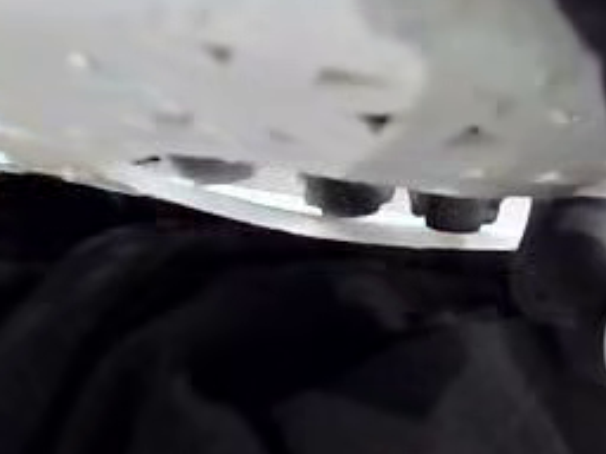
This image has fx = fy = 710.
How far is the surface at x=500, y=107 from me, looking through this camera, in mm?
Depth: 86 mm.
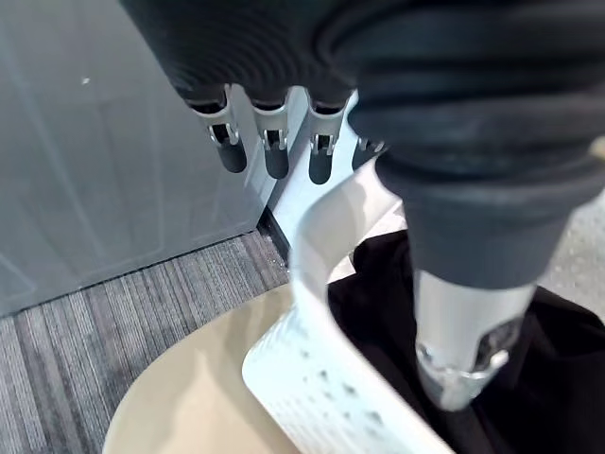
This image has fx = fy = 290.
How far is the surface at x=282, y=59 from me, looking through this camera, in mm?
Depth: 65 mm.
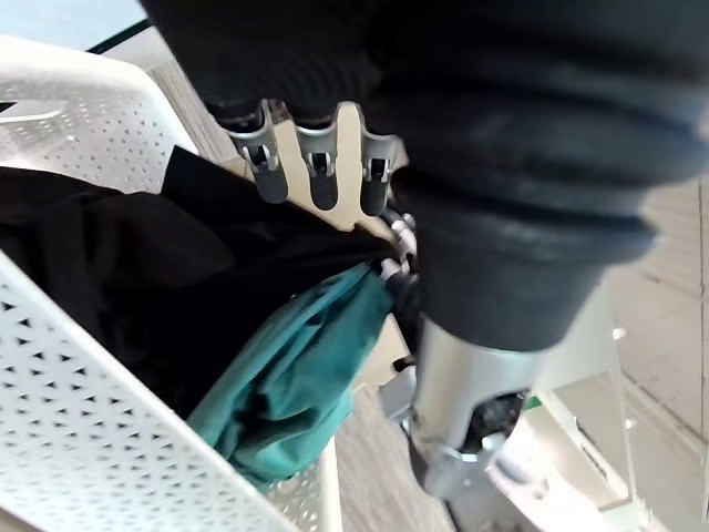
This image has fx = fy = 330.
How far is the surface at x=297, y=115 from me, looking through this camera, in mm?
Depth: 109 mm.
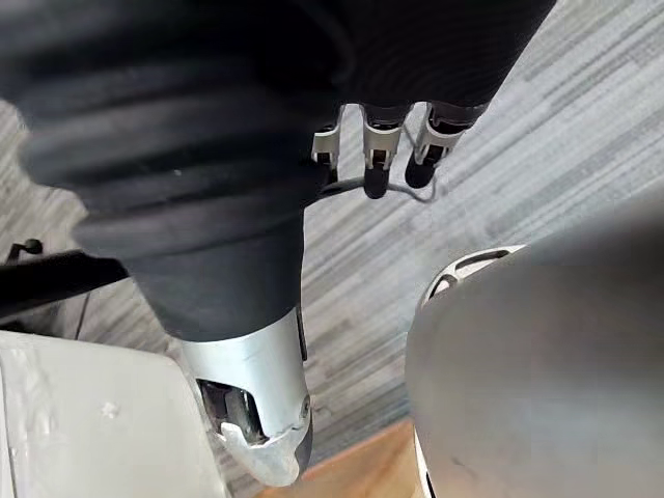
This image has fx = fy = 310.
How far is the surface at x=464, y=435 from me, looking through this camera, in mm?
Depth: 102 mm.
